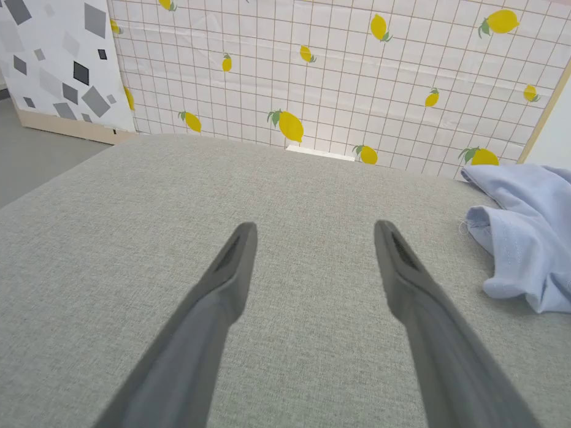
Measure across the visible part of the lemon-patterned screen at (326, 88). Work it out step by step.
Real size ≈ 127.2 cm
Opposite edges: (126, 88), (557, 88)
Size in pixels = 557 − 126 = 431 px
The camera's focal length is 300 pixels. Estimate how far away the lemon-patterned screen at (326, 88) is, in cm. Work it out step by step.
Depth = focal length × real size / size in pixels = 300 × 127.2 / 431 = 88.5 cm
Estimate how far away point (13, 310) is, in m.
0.20
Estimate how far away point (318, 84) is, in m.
0.86
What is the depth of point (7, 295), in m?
0.21
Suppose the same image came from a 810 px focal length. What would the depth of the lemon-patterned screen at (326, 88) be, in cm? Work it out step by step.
Depth = focal length × real size / size in pixels = 810 × 127.2 / 431 = 239.1 cm
